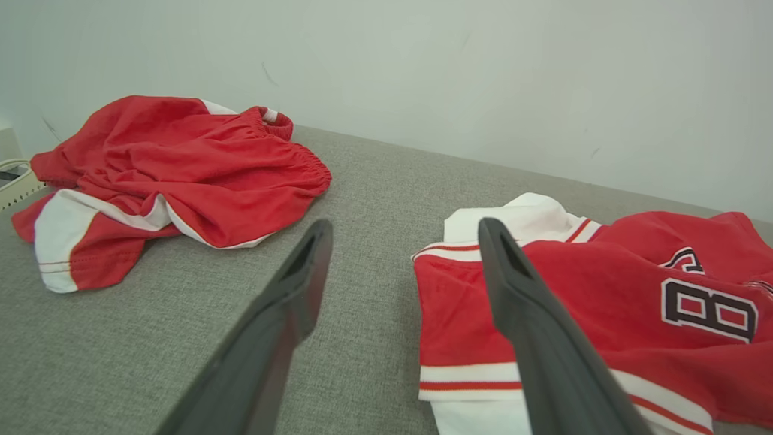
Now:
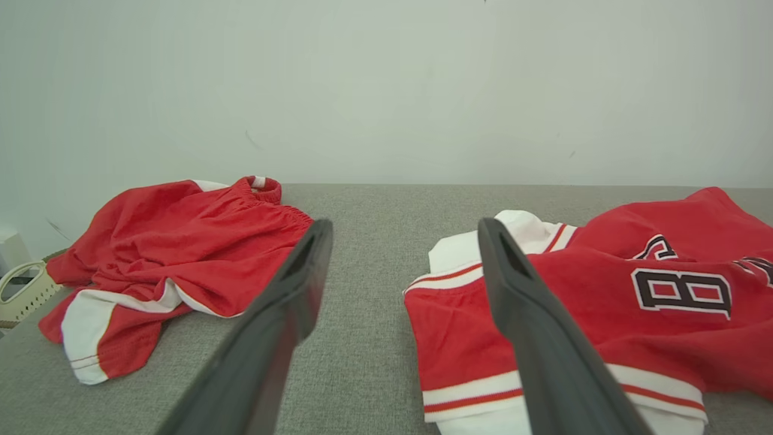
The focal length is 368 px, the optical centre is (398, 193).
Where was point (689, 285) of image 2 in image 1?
[717, 306]
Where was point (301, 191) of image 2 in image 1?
[313, 135]
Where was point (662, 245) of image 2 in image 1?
[690, 258]
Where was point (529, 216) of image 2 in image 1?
[553, 203]
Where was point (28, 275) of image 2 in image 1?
[15, 172]
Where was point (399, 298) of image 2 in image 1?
[404, 263]
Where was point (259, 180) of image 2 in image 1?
[271, 113]
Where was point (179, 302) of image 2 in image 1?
[168, 222]
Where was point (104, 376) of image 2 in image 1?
[74, 286]
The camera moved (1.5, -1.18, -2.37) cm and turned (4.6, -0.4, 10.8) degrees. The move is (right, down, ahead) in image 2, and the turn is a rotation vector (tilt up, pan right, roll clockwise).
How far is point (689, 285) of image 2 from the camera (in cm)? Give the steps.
Same point in image 1: (717, 306)
Lens distortion: too large to triangulate
Depth: about 21.0 cm
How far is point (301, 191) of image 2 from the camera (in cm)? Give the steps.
Same point in image 1: (313, 135)
Lens distortion: small
Corrected for the turn = (313, 135) rotated by (-4.6, 0.4, -10.8) degrees = (310, 181)
Disparity in y = 181 - 191 = -10 px
Pixels from centre = 181 - 193 = -12 px
Depth = (focal length * move down - pixels from centre * move ahead) / disparity = (368 * (-1.18) - (-12) * (-2.37)) / (-10) = (-434.24 - 28.44) / (-10) = -462.68 / (-10) = 46.3 cm
